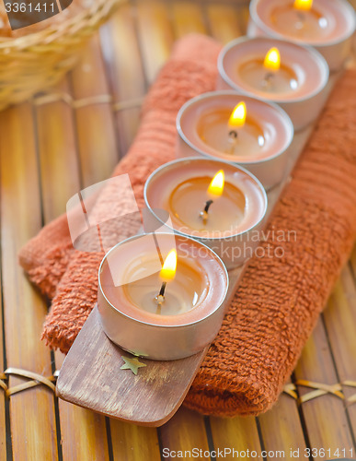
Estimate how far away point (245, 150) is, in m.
0.516
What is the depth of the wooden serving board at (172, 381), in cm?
46.0
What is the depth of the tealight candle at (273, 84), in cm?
54.3
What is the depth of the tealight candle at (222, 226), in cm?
49.3
